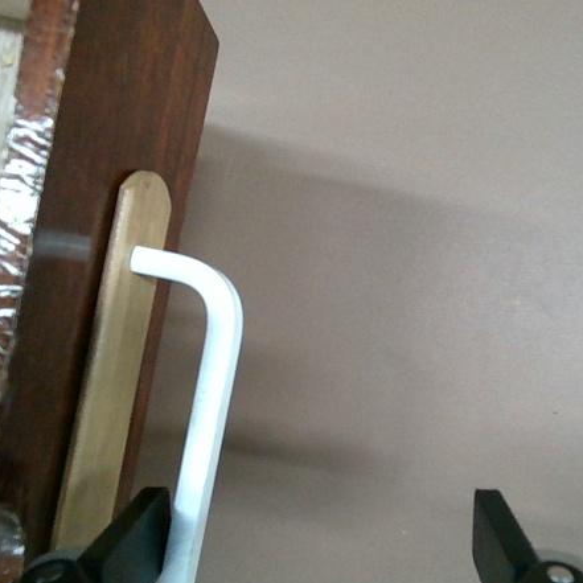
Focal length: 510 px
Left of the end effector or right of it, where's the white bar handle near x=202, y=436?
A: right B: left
B
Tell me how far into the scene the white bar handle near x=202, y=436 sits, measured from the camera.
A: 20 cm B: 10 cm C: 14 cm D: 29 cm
C
